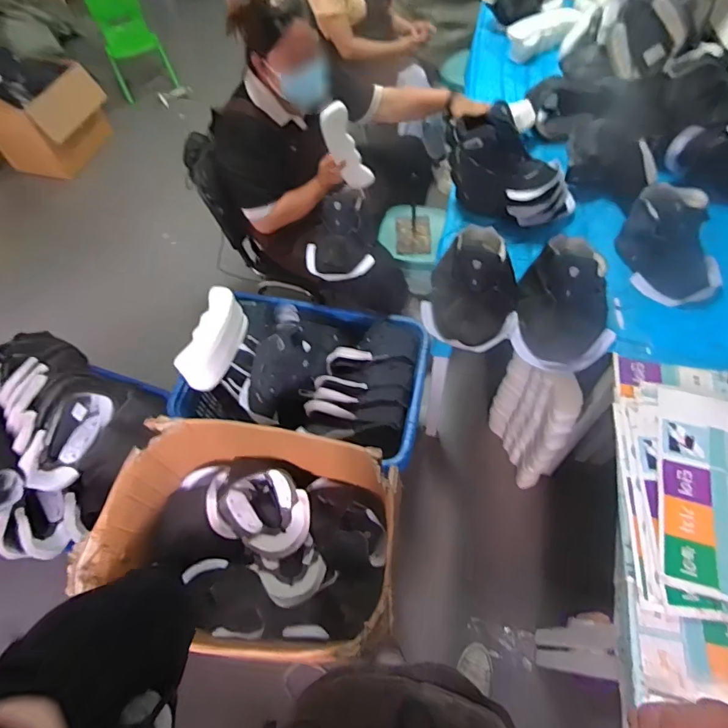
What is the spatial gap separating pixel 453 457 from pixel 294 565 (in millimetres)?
783

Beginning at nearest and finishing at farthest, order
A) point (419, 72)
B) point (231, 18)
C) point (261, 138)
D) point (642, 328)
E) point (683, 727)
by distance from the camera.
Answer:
point (683, 727) → point (642, 328) → point (231, 18) → point (261, 138) → point (419, 72)

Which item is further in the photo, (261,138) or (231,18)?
(261,138)

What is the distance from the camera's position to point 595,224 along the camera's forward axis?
131.6 centimetres

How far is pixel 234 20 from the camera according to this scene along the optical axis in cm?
127.9

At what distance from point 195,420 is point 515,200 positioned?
103.4cm

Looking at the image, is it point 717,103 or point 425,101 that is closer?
point 717,103

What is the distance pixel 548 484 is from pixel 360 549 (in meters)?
0.859

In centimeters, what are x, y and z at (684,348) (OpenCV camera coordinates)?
(73.1, -3.6, 107.0)

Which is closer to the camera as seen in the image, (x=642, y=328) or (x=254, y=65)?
(x=642, y=328)

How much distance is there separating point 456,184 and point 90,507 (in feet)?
4.639

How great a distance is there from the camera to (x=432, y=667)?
75.0 centimetres

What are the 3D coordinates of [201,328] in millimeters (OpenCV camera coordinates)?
(-455, -99, 1317)

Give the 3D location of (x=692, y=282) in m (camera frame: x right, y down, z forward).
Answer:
(0.790, -0.196, 1.128)

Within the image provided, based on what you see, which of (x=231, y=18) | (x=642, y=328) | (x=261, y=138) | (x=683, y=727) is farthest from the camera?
(x=261, y=138)

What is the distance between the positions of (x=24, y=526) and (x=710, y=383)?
1717mm

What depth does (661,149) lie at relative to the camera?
1320 mm

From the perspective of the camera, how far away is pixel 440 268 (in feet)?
3.812

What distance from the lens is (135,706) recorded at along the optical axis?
335mm

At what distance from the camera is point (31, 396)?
1319 mm

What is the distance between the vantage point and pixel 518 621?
1.569 meters

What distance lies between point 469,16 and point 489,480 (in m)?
2.272

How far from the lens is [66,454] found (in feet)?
4.428
